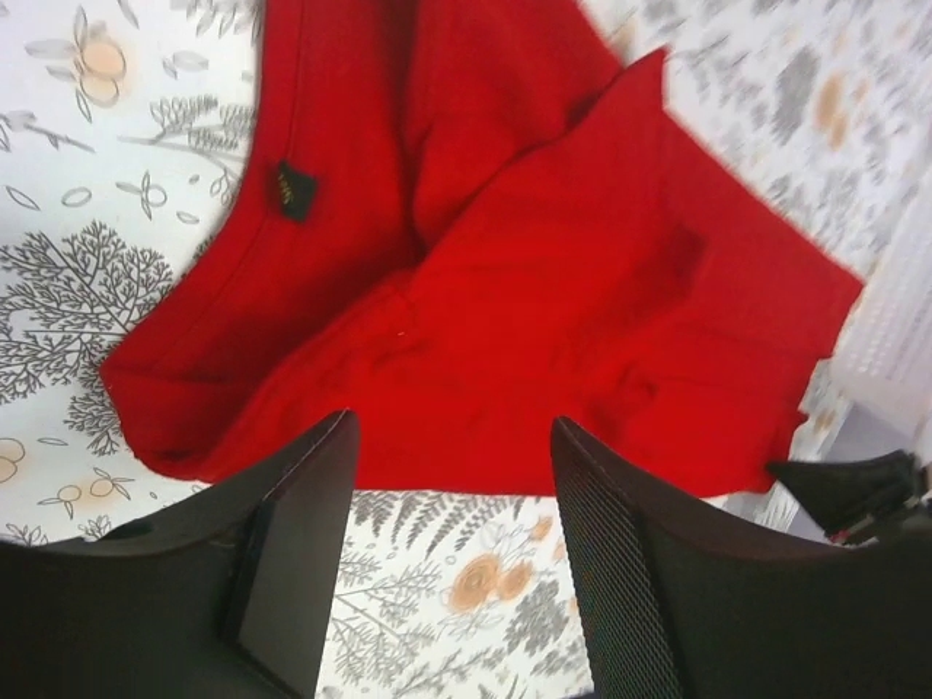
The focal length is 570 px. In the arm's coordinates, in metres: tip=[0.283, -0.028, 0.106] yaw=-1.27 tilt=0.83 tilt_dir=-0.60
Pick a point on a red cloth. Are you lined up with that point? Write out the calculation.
Red cloth: at (519, 254)
Where the gripper would land if lowered straight down: (328, 350)
Gap right in the picture ~ 0.097 m
Gap up in the picture ~ 0.018 m
Picture right, in the arm's axes = (cos(yaw), sin(yaw)) = (cos(-1.27), sin(-1.27)) = (0.296, -0.955)
Picture up, in the arm's axes = (-sin(yaw), cos(yaw)) = (0.955, 0.296)
Move = gap right * picture right + gap up * picture up = 0.097 * (0.296, -0.955) + 0.018 * (0.955, 0.296) = (0.046, -0.087) m
New position = tip + move = (0.283, -0.028) + (0.046, -0.087) = (0.329, -0.115) m
Length of the move = sqrt(0.046**2 + (-0.087)**2) = 0.098 m
Lined up (within 0.02 m)? 0.098 >= 0.02, so no
